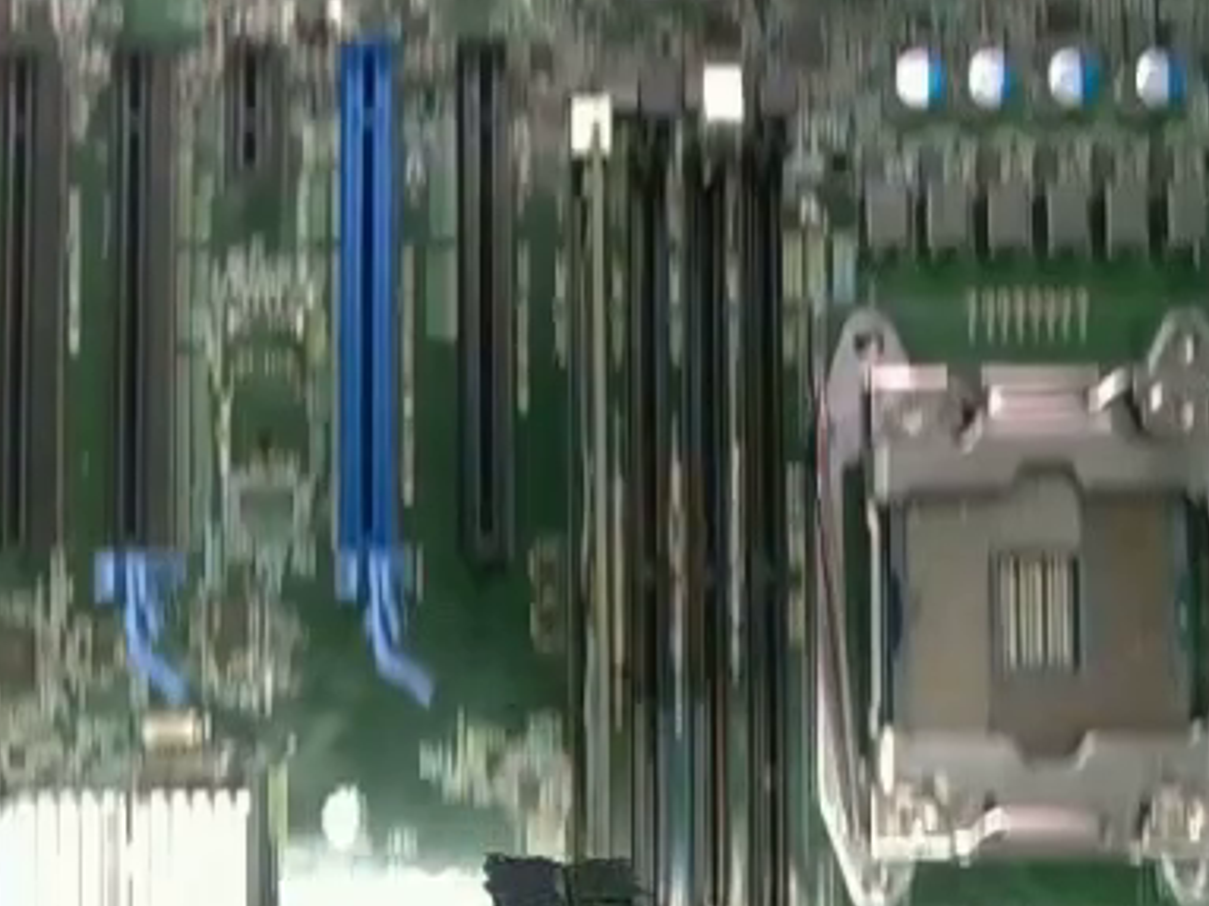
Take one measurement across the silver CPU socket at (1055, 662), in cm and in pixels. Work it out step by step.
True span ≈ 8.4 cm
Edges: (1055, 367), (1055, 857)
Span in the image = 857 - 367 = 490 px
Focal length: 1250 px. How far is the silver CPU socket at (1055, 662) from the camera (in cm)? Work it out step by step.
Distance = focal length * true span / span in the image = 1250 * 8.4 / 490 = 21.4 cm
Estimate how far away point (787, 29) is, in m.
0.223
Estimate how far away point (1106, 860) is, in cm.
21.5
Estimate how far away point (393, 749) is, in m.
0.219
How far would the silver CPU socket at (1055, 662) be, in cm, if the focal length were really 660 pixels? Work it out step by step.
Distance = focal length * true span / span in the image = 660 * 8.4 / 490 = 11.3 cm
